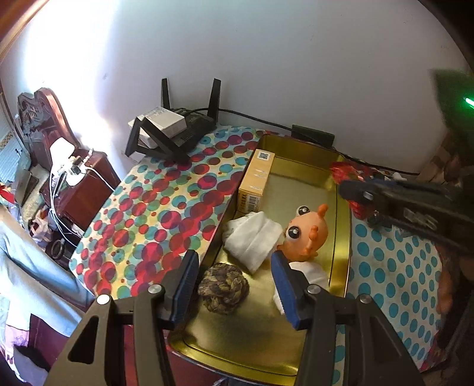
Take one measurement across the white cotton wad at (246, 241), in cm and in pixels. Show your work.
True size ≈ 5.9 cm
Endpoints: (233, 256), (267, 218)
Apparent size = √((267 − 233)² + (256 − 218)²) = 51 px
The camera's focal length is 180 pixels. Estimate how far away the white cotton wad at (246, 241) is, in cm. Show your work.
Distance = focal length × true size ÷ apparent size = 180 × 5.9 ÷ 51 = 20.8 cm
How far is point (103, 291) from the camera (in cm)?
19.3
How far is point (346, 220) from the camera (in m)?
0.206
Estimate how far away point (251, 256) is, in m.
0.191
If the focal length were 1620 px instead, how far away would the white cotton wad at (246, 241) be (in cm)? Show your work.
Distance = focal length × true size ÷ apparent size = 1620 × 5.9 ÷ 51 = 187.4 cm
